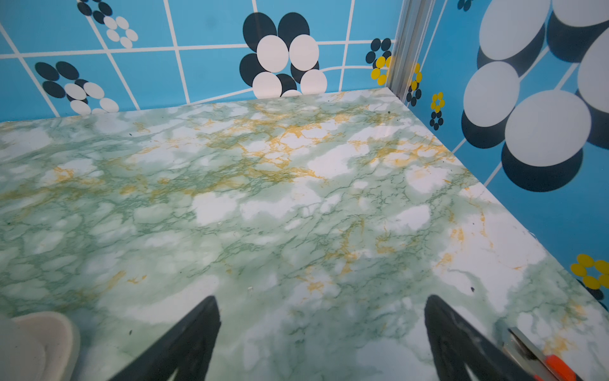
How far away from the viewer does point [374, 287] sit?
around 0.175 m

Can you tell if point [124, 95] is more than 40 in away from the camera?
no

